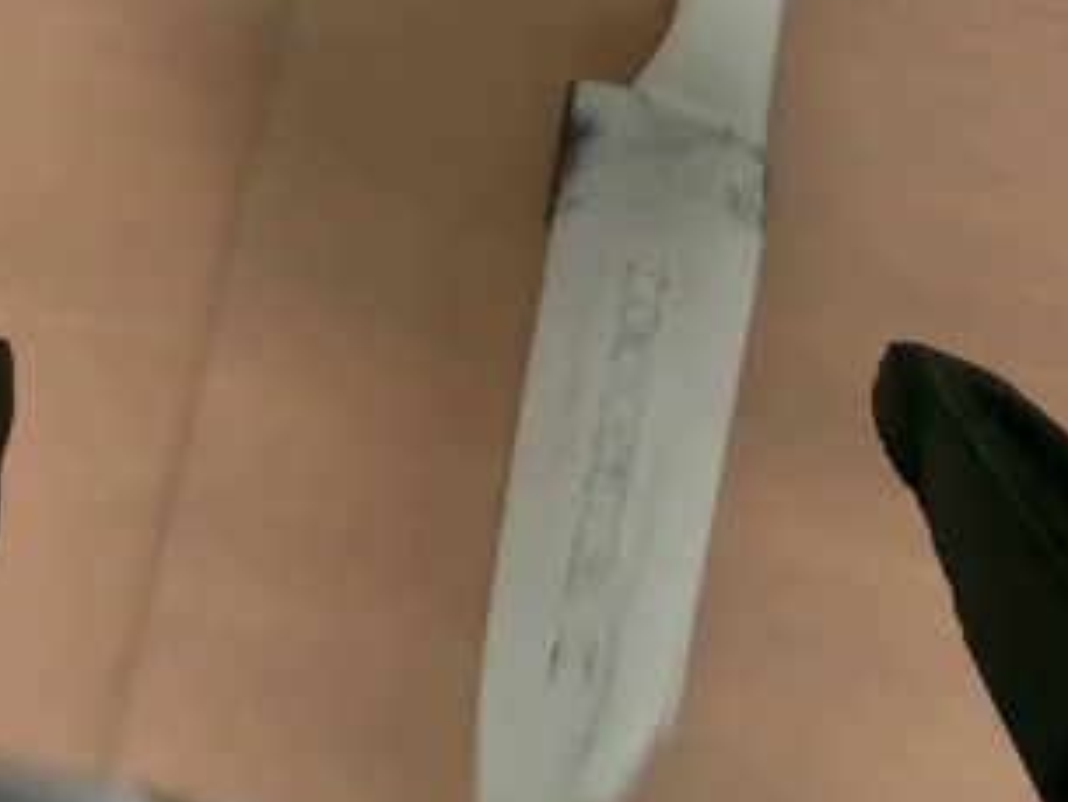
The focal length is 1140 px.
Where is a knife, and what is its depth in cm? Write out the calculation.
Position in the image: (646, 439)
Opposite edges: (542, 300), (746, 333)
Size in pixels = √((746 − 542)² + (333 − 300)²) = 207 px
Actual size ≈ 4.2 cm
Distance from the camera = focal length × actual size ÷ size in pixels = 1140 × 4.2 ÷ 207 = 23.1 cm
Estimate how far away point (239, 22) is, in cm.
25.5
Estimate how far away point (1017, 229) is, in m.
0.240
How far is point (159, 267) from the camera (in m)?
0.248
